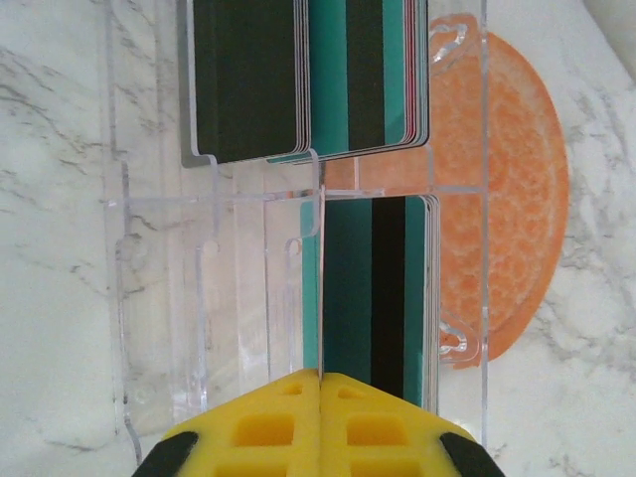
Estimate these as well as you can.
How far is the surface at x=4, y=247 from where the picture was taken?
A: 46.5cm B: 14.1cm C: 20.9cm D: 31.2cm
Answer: B
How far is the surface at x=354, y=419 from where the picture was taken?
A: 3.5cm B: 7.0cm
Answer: B
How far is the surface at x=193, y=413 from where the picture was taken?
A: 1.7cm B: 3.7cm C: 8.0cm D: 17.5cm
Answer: D
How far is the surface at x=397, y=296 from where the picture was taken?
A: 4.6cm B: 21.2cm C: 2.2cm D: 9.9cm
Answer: D
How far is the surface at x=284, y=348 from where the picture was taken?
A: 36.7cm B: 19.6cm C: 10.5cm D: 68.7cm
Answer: B
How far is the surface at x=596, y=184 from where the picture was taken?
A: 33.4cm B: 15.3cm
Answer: A
